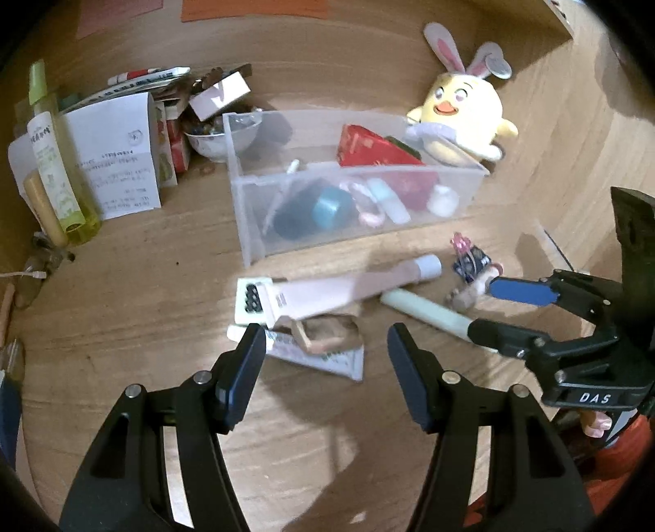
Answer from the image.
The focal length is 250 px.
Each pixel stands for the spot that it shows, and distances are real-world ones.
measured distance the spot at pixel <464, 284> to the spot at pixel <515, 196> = 12.0 inches
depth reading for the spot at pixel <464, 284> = 8.3 inches
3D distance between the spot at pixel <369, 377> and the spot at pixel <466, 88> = 16.9 inches
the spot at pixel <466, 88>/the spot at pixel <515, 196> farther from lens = the spot at pixel <515, 196>
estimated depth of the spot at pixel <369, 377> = 5.9 inches
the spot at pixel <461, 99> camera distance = 11.6 inches
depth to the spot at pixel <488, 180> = 15.5 inches
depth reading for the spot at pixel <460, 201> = 9.8 inches
